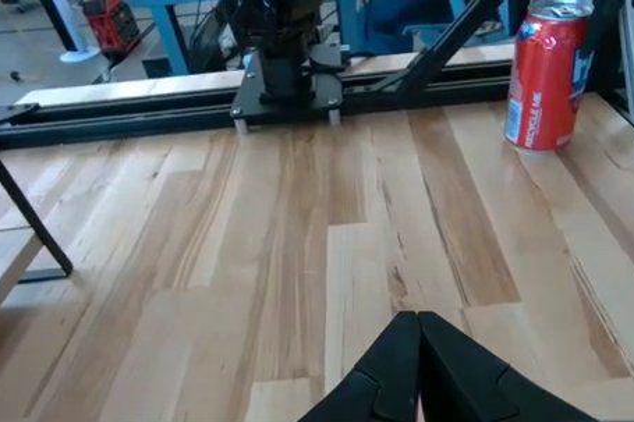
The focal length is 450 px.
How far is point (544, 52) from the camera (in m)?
0.372
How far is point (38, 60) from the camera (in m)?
3.429
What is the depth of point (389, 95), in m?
0.518
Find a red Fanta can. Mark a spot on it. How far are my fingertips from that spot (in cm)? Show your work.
Where the fingertips would meet: at (419, 333), depth ≈ 11.0 cm
Red Fanta can: at (549, 68), depth ≈ 37.9 cm
Ahead = object depth - fingertip depth = 37.9 - 11.0 = 26.9 cm
Right of the fingertips ≈ 13.5 cm
Down from the fingertips ≈ -17.6 cm
Distance = sqrt(ahead^2 + right^2 + down^2) = sqrt(26.9^2 + 13.5^2 + (-17.6)^2) = 34.9 cm
